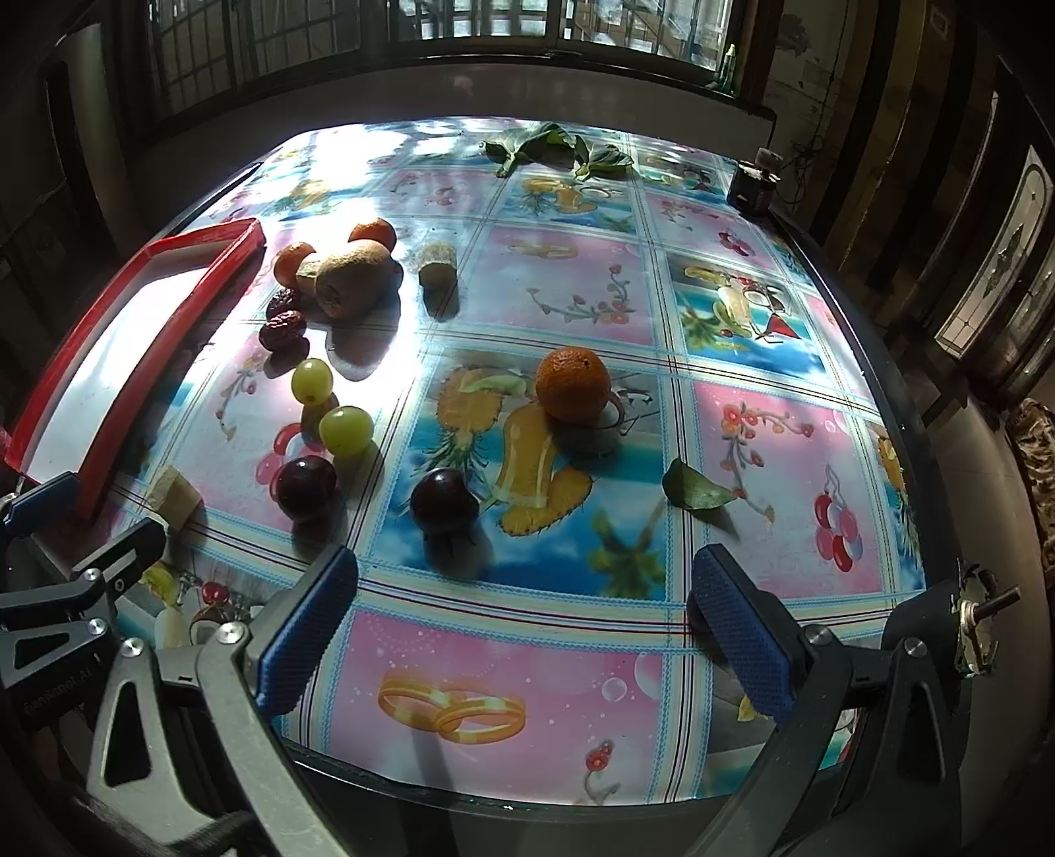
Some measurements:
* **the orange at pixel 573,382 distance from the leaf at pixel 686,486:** 3 inches
